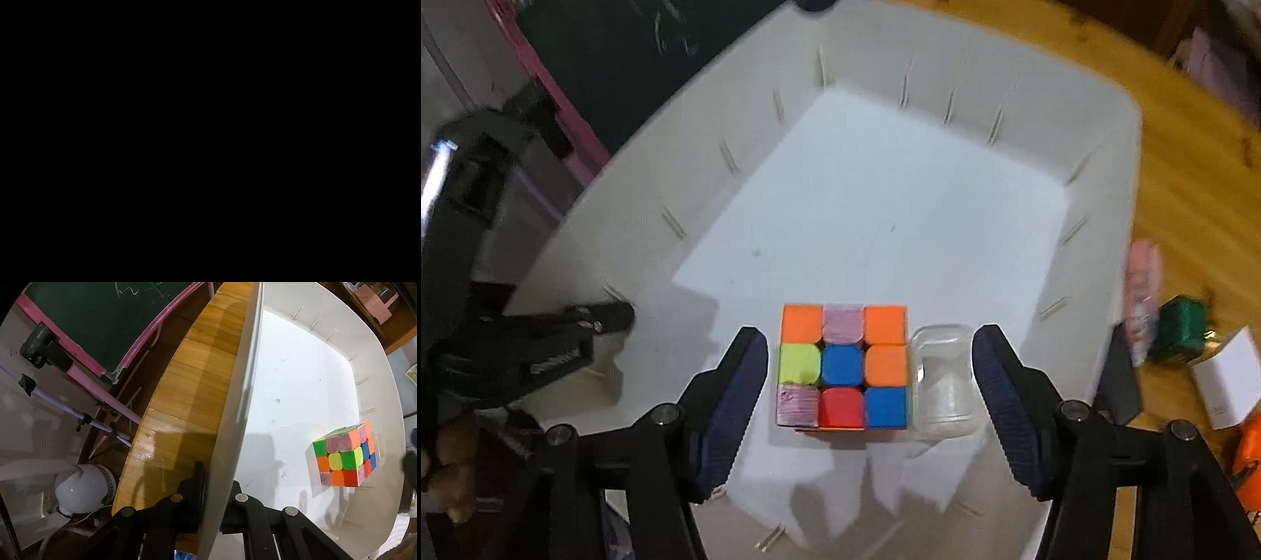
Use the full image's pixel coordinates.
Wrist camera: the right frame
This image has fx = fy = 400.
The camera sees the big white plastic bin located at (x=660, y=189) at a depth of 207 mm.
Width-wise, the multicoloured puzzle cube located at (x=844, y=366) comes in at 54 mm.
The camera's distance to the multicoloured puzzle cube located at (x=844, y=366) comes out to 157 mm.
